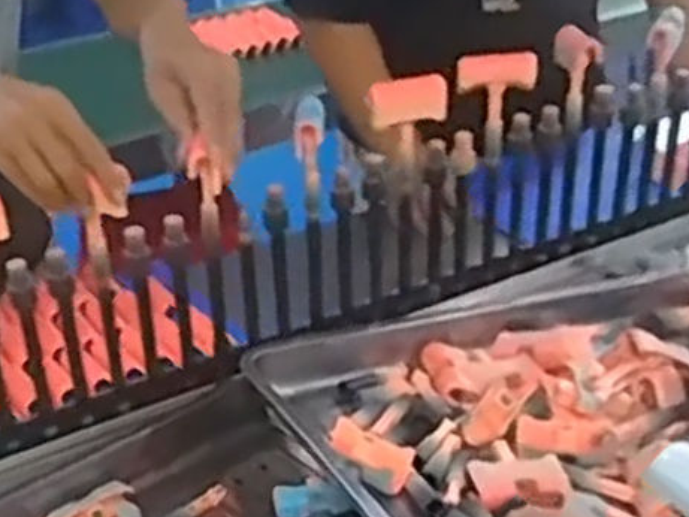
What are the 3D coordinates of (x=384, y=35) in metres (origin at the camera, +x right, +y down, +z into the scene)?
(0.050, -0.295, 1.516)

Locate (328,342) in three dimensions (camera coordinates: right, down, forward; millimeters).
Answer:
(-16, 78, 1008)

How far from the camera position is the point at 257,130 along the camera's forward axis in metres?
2.404

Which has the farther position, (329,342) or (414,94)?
(414,94)

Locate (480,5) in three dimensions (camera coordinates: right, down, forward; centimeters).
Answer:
(17.4, -32.9, 151.1)

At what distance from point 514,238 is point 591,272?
0.096 meters

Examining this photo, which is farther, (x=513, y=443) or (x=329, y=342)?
(x=329, y=342)

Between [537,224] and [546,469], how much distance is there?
52.3cm

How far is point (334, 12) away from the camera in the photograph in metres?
1.504

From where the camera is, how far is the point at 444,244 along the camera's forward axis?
1245 mm

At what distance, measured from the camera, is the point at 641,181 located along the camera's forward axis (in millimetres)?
1431

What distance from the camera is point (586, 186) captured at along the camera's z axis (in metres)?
1.331

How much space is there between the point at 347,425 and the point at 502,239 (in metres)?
0.512

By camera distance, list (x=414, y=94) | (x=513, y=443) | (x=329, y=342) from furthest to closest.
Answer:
(x=414, y=94), (x=329, y=342), (x=513, y=443)

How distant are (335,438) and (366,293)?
0.328m

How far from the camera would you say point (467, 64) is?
3.802ft

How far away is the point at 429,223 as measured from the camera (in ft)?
3.995

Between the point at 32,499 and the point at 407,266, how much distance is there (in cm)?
49.6

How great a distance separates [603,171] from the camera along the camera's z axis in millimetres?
1349

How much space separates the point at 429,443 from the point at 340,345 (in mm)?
149

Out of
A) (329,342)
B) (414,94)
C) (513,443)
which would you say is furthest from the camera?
(414,94)

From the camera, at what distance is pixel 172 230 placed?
3.319 feet

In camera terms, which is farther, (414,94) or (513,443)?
(414,94)
